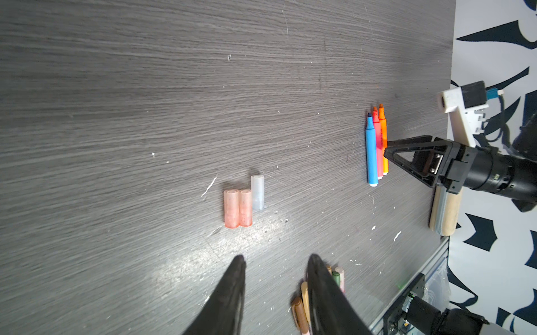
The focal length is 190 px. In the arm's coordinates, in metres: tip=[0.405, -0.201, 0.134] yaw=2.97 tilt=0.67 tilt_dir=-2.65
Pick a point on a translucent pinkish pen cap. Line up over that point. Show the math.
Translucent pinkish pen cap: pixel (230, 193)
Going straight down, the gripper lands at: (211, 204)
Offset right in the image ≈ 0.016 m
Offset up in the image ≈ 0.011 m
Image right, in the arm's axes = (cos(yaw), sin(yaw)) = (cos(2.97), sin(2.97)) = (-0.985, 0.171)
Image up, in the arm's axes = (-sin(yaw), cos(yaw)) = (-0.171, -0.985)
Move = offset right × image right + offset up × image up = 0.016 × (-0.985, 0.171) + 0.011 × (-0.171, -0.985) = (-0.018, -0.008) m
Target = tip + move = (0.405, -0.201) + (-0.018, -0.008) = (0.387, -0.209) m
Length of the move = √((-0.018)² + (-0.008)²) = 0.01970 m
Lined up to begin with (within 0.02 m)? 0.01970 < 0.02, so yes
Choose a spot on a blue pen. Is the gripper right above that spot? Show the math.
Blue pen: pixel (370, 129)
Going straight down, the gripper lands at: (211, 204)
Offset right in the image ≈ 0.262 m
Offset up in the image ≈ 0.082 m
Image right, in the arm's axes = (cos(yaw), sin(yaw)) = (cos(2.97), sin(2.97)) = (-0.985, 0.171)
Image up, in the arm's axes = (-sin(yaw), cos(yaw)) = (-0.171, -0.985)
Move = offset right × image right + offset up × image up = 0.262 × (-0.985, 0.171) + 0.082 × (-0.171, -0.985) = (-0.272, -0.036) m
Target = tip + move = (0.405, -0.201) + (-0.272, -0.036) = (0.133, -0.237) m
Length of the move = √((-0.272)² + (-0.036)²) = 0.274 m
Lined up (within 0.02 m)? 0.274 ≥ 0.02, so no
